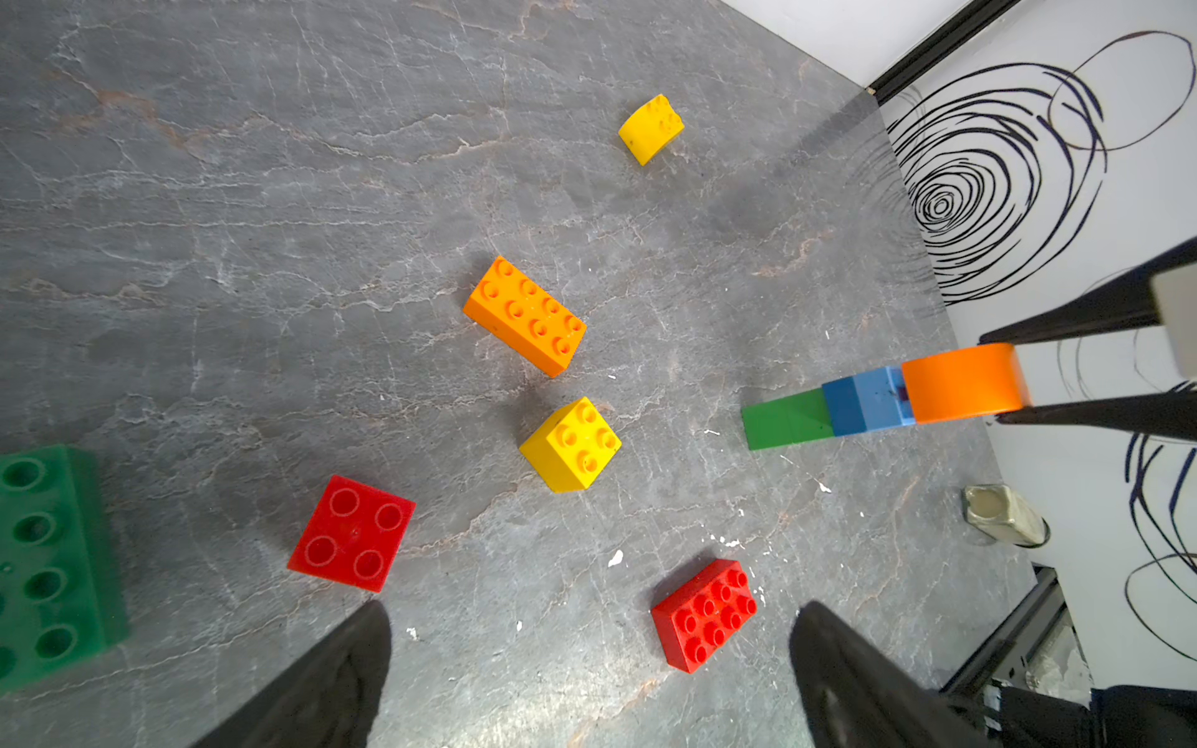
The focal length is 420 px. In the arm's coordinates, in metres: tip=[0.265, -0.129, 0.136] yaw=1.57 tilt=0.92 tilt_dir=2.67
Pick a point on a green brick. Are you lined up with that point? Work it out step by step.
Green brick: at (783, 422)
Going straight down, the gripper lands at: (456, 568)
Error right in the picture: about 0.210 m
Error up in the picture: about 0.082 m
Picture right, in the arm's axes = (cos(yaw), sin(yaw)) = (cos(1.57), sin(1.57)) = (0.001, 1.000)
Picture up, in the arm's axes = (-sin(yaw), cos(yaw)) = (-1.000, 0.001)
Move = error right * picture right + error up * picture up = 0.210 * (0.001, 1.000) + 0.082 * (-1.000, 0.001) = (-0.082, 0.210) m
New position = tip + move = (0.265, -0.129) + (-0.082, 0.210) = (0.183, 0.081) m
Distance to move = sqrt((-0.082)^2 + 0.210^2) = 0.225 m
Lined up (within 0.02 m)? 0.225 >= 0.02, so no
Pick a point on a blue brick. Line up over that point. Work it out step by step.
Blue brick: at (841, 396)
Going straight down, the gripper lands at: (456, 568)
Error right in the picture: about 0.197 m
Error up in the picture: about 0.086 m
Picture right, in the arm's axes = (cos(yaw), sin(yaw)) = (cos(1.57), sin(1.57)) = (0.001, 1.000)
Picture up, in the arm's axes = (-sin(yaw), cos(yaw)) = (-1.000, 0.001)
Move = error right * picture right + error up * picture up = 0.197 * (0.001, 1.000) + 0.086 * (-1.000, 0.001) = (-0.086, 0.197) m
New position = tip + move = (0.265, -0.129) + (-0.086, 0.197) = (0.179, 0.068) m
Distance to move = sqrt((-0.086)^2 + 0.197^2) = 0.215 m
Lined up to begin with (within 0.02 m)? 0.215 >= 0.02, so no
